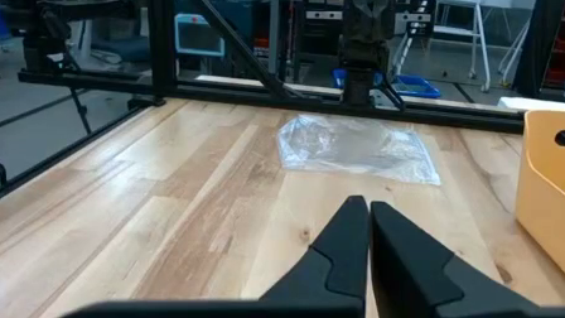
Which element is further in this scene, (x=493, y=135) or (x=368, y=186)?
(x=493, y=135)

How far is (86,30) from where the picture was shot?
110.43 inches

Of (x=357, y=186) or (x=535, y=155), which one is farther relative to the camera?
(x=357, y=186)

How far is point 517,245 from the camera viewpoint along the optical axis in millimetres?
384

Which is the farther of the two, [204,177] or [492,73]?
[492,73]

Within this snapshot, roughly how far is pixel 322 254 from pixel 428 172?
19.35 inches

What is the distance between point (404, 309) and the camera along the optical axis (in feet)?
0.236

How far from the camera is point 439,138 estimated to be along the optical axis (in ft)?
2.125

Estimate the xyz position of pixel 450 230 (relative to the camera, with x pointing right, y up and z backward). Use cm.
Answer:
(17.5, -7.4, -40.8)

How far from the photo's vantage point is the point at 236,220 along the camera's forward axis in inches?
16.43

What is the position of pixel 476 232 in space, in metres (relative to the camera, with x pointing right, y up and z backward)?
(0.201, -0.077, -0.404)

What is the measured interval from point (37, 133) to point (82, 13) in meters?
2.142

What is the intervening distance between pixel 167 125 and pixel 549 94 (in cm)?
422.4

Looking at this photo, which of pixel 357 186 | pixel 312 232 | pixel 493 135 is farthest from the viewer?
pixel 493 135

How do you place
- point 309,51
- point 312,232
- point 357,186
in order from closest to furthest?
point 312,232, point 357,186, point 309,51

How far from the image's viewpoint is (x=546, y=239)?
36.2 cm

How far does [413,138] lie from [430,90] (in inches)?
64.45

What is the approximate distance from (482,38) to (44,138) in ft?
13.703

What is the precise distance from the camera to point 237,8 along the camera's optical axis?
2.368 m

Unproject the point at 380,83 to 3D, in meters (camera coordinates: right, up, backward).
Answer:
(0.182, 0.139, -0.732)

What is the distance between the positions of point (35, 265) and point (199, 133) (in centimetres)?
30.6

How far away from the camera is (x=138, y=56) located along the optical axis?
290.6 centimetres

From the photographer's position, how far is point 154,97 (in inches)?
29.34
